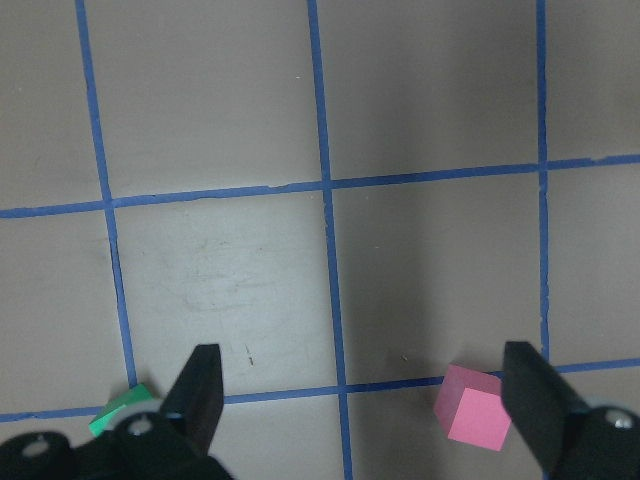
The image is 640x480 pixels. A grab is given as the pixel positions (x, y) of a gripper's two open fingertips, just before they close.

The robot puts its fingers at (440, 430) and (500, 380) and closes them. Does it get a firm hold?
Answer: Yes

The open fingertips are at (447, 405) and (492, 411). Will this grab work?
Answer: No

